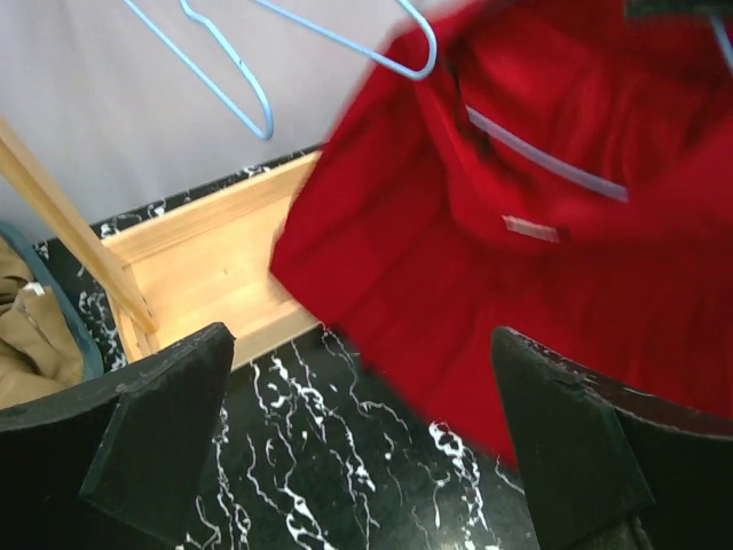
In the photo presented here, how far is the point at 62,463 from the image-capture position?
67 millimetres

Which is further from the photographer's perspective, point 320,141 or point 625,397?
point 320,141

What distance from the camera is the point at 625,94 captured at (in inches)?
12.53

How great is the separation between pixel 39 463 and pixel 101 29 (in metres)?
0.591

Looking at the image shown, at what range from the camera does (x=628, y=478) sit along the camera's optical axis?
7.2 centimetres

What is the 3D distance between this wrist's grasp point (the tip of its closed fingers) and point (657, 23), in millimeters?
298

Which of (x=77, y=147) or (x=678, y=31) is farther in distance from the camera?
(x=77, y=147)

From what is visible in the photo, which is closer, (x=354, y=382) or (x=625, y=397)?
(x=625, y=397)

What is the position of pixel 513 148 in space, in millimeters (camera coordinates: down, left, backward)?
(-106, -118, -361)

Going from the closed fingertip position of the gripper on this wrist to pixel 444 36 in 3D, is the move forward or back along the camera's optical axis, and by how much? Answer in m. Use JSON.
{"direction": "forward", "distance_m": 0.196}

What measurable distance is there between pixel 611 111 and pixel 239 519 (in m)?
0.475

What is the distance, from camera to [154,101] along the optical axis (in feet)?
1.911

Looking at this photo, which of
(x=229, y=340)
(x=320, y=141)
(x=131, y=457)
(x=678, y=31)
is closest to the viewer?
(x=131, y=457)

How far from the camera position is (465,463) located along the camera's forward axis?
1.473 ft

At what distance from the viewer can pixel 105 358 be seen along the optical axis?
1.747 feet

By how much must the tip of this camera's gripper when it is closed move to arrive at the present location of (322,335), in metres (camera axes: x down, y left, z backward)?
(0.048, 0.054, -0.393)

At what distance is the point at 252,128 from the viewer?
2.244 ft

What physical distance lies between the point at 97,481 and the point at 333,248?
0.439 m

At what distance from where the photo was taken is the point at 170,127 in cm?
61.9

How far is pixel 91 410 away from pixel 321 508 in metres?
0.405

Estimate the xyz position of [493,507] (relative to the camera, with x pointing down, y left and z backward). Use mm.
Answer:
(218, -120, -425)

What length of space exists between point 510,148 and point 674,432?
0.332 metres

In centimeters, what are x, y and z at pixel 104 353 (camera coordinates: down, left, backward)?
(9.0, 31.9, -53.6)

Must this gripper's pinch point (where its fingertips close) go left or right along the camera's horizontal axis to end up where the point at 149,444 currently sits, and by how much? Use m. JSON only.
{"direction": "left", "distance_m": 0.044}

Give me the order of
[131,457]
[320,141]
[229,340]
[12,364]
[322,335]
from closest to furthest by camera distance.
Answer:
[131,457] → [229,340] → [12,364] → [322,335] → [320,141]

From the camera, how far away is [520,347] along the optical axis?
0.402ft

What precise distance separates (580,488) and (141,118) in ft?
2.167
